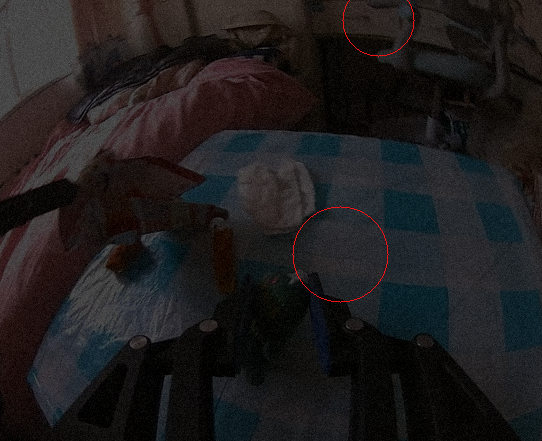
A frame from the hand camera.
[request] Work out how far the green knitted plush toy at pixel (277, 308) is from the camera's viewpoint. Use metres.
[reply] 0.106 m.
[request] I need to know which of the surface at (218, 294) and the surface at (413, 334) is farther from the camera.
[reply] The surface at (218, 294).
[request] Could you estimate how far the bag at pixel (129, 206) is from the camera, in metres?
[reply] 0.136 m.
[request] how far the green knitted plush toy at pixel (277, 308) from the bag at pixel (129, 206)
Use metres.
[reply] 0.114 m.
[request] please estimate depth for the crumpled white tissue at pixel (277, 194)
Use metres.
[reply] 0.235 m.
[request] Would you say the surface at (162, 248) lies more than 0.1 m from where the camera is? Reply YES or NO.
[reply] YES.
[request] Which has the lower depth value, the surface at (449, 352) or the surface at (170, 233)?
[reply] The surface at (449, 352).
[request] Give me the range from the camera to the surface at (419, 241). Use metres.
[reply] 0.171 m.
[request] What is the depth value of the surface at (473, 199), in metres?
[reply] 0.185 m.
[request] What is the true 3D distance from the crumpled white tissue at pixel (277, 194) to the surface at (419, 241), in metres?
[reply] 0.144 m.
